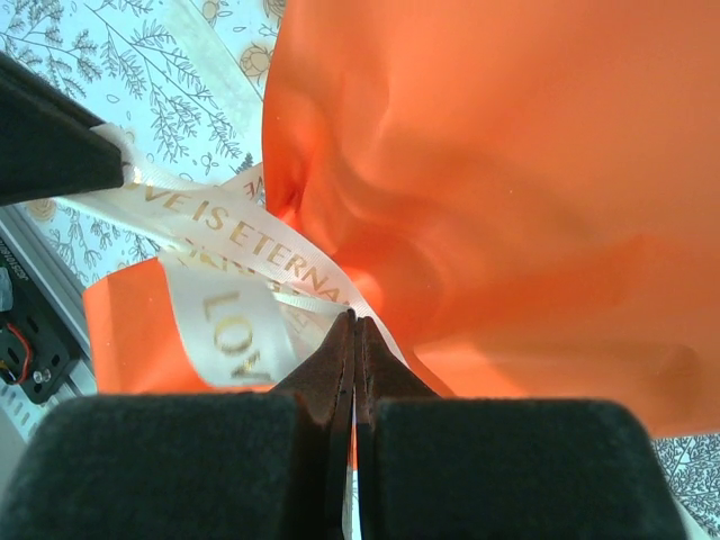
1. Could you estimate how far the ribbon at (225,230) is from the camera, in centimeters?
16.0 cm
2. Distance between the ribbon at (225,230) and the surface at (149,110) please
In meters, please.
0.174 m
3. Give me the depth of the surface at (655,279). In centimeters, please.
17.0 cm
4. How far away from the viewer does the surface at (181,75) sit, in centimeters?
26.9 cm
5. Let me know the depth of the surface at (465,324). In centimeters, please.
19.5 cm
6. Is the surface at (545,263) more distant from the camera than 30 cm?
No
